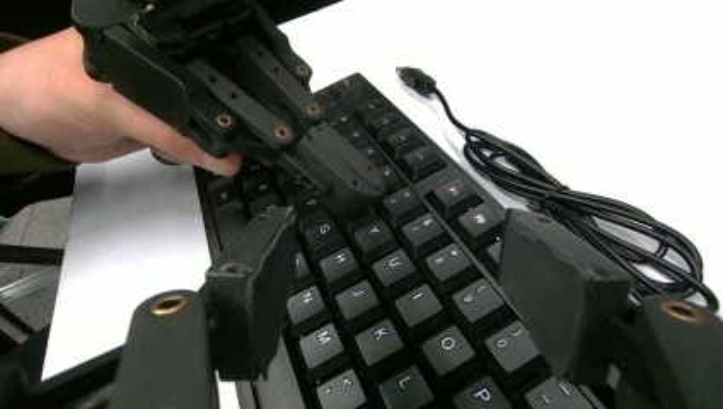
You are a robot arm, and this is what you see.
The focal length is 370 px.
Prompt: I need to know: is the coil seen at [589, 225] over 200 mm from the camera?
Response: No

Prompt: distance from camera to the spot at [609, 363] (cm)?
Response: The camera is 6.7 cm from the spot at [609, 363].

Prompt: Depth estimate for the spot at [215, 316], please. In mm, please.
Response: It's roughly 64 mm from the lens.

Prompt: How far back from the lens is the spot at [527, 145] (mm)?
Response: I'd estimate 208 mm.

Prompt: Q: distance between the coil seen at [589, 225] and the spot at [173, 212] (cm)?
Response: Close to 22.8 cm.

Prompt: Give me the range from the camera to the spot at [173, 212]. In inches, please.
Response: Maybe 9.1 in.

